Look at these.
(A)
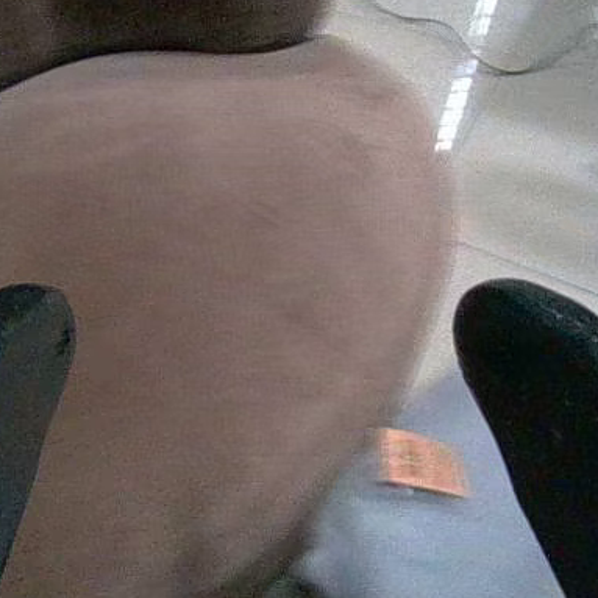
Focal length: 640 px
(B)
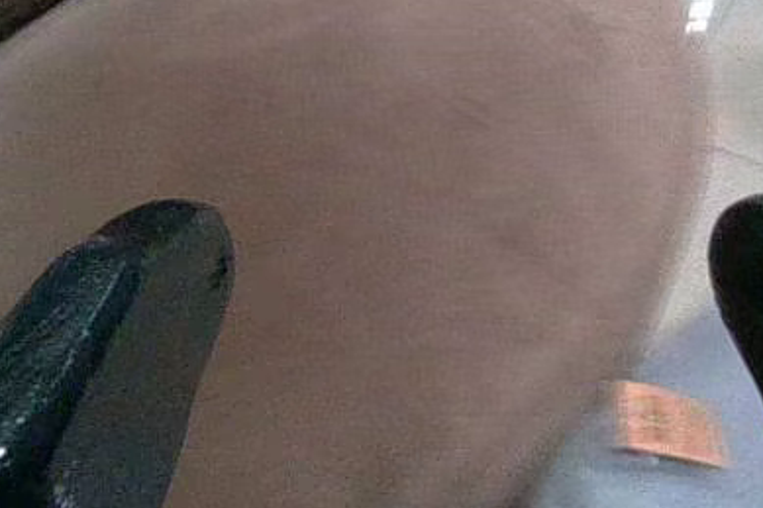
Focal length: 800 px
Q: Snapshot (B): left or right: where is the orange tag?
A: right
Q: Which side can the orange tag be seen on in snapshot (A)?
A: right
